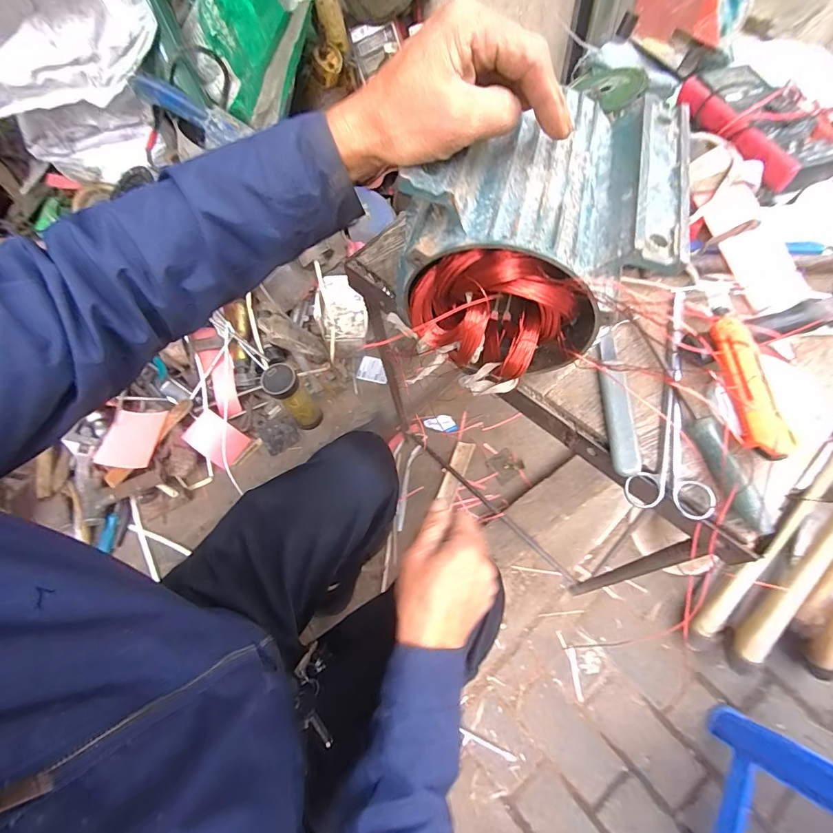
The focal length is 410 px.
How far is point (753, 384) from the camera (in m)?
0.36
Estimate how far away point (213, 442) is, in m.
0.88
